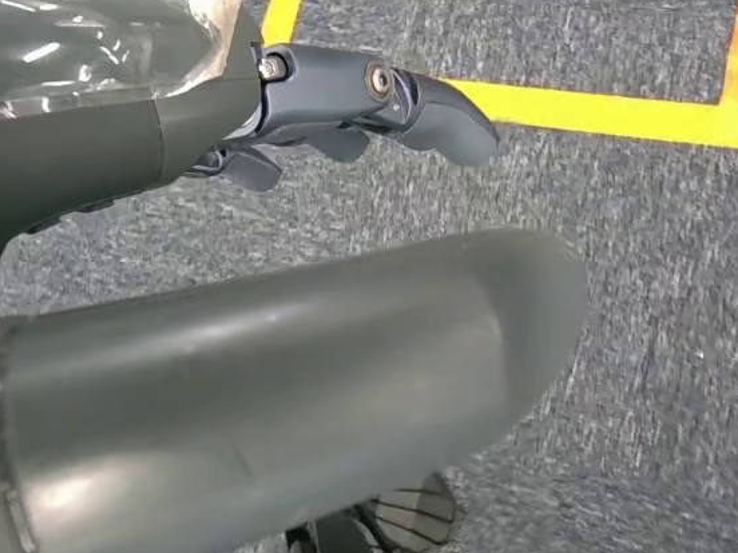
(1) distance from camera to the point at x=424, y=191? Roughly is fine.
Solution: 70 cm
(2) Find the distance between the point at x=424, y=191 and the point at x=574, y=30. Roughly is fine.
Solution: 26 cm
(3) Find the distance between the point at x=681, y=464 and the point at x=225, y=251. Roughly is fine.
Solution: 58 cm
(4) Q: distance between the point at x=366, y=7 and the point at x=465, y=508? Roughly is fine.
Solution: 63 cm
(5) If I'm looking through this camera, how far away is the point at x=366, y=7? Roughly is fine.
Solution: 74 cm
